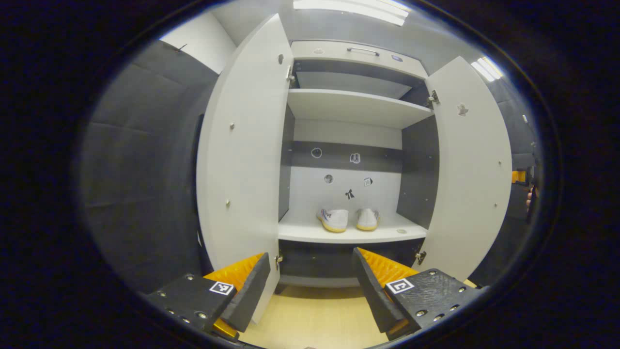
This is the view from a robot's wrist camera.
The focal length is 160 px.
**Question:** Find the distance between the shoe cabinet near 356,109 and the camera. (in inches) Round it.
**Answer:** 20 in

